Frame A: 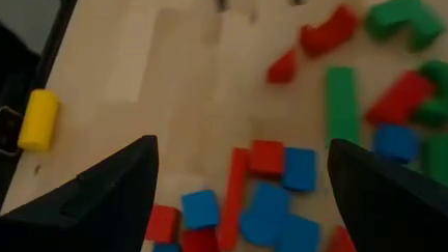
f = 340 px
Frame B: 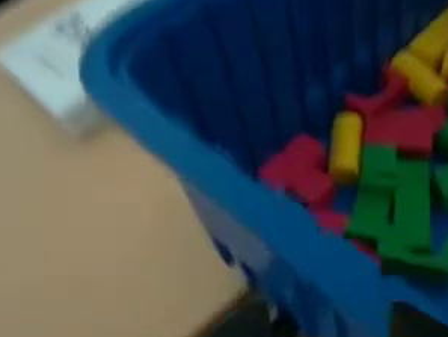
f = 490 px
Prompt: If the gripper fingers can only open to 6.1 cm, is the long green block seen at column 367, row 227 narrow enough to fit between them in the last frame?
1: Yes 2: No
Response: 1: Yes

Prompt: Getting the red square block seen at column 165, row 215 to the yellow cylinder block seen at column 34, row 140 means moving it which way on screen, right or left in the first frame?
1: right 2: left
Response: 2: left

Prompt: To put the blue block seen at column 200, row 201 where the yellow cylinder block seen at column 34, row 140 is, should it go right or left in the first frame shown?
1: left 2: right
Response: 1: left

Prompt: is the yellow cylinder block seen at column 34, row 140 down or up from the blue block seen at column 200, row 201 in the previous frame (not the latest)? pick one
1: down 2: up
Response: 2: up

